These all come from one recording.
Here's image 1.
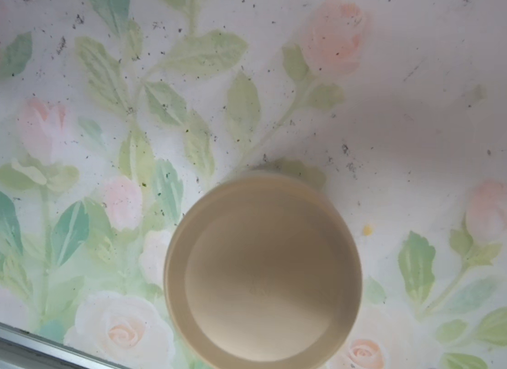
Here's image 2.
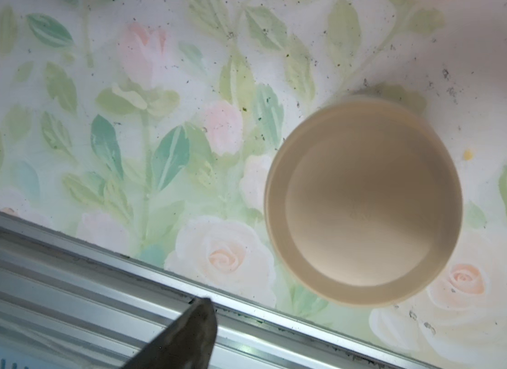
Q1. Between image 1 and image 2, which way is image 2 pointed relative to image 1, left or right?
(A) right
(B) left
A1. B

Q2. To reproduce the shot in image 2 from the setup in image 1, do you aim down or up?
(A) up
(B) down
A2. B

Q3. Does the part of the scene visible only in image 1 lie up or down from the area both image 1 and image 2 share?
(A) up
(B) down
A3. A

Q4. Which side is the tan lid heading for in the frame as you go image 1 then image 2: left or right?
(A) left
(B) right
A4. B

